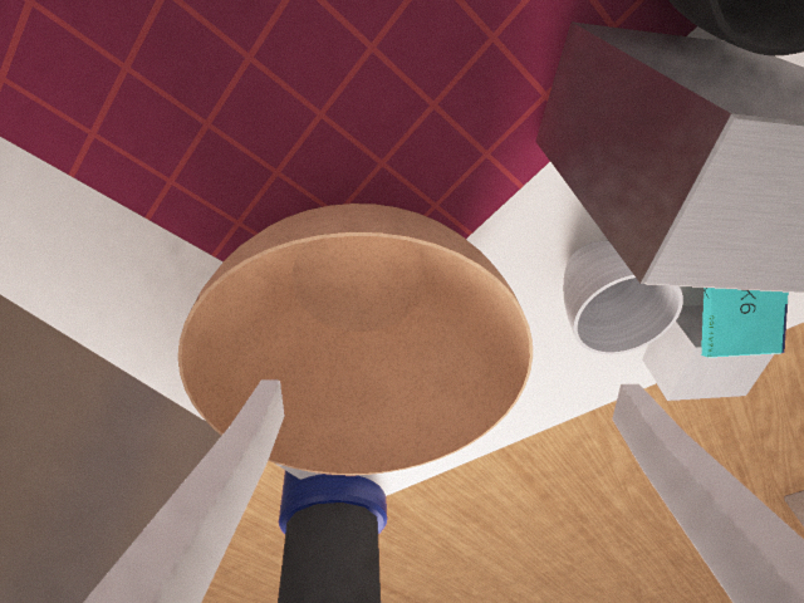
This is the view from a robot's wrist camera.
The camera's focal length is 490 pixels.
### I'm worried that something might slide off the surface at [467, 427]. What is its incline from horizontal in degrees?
85 deg

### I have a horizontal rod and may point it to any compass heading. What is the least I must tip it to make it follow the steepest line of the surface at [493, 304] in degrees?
63 deg

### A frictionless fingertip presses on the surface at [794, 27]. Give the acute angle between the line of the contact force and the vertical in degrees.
87 deg

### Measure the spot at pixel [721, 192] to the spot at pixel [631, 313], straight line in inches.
6in

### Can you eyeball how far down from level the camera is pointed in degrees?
50 deg

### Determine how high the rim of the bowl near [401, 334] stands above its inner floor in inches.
3in

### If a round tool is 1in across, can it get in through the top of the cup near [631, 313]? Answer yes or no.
Yes

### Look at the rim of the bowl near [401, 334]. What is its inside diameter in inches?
6in

